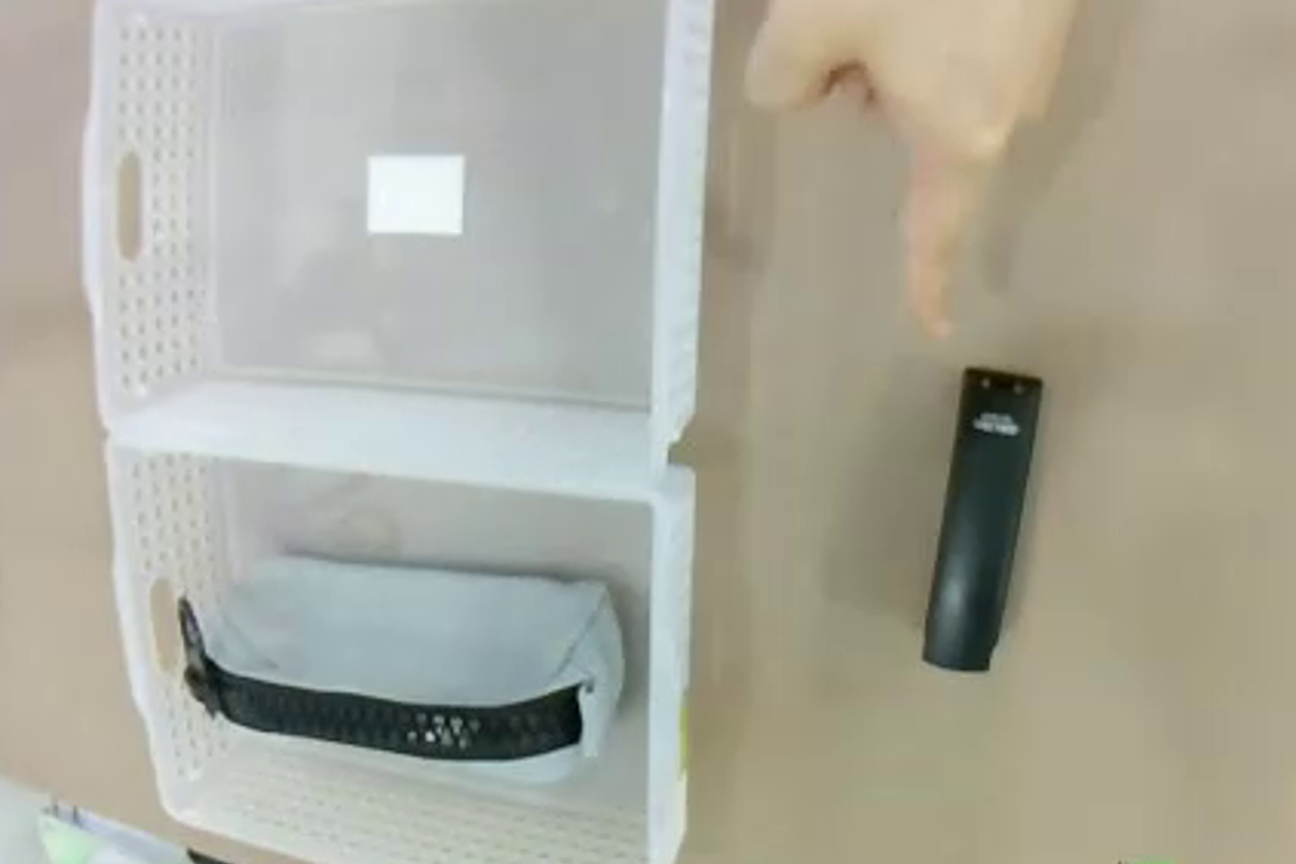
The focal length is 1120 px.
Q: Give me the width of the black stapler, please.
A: 31mm
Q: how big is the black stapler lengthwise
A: 117mm
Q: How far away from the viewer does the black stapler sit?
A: 418mm
